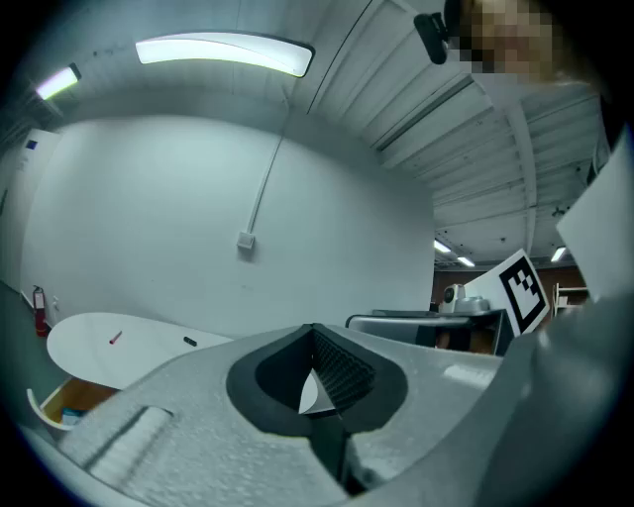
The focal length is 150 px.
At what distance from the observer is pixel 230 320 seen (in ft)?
2.506

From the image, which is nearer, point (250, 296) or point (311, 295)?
point (250, 296)

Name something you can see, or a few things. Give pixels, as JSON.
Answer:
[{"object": "table", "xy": [89, 352]}, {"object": "red stick", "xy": [116, 337]}]

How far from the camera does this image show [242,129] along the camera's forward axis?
2.823ft

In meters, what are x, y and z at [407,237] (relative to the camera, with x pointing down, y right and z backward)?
(-0.154, 0.930, -1.382)

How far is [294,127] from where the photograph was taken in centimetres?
101.5

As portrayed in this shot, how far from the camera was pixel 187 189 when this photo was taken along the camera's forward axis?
719 millimetres

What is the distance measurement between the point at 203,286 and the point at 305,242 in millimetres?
679

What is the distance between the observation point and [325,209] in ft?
3.439

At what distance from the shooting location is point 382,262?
1.216 meters

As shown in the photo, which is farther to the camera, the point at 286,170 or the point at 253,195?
the point at 286,170

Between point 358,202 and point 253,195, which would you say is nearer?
point 253,195

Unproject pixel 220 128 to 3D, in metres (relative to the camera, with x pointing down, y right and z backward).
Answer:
(-0.920, -0.709, -0.800)

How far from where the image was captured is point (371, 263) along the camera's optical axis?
1166 millimetres

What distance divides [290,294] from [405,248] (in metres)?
1.176

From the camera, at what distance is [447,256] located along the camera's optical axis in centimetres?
409.5

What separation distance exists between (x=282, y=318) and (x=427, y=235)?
1784mm

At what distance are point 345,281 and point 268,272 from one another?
1.762 ft
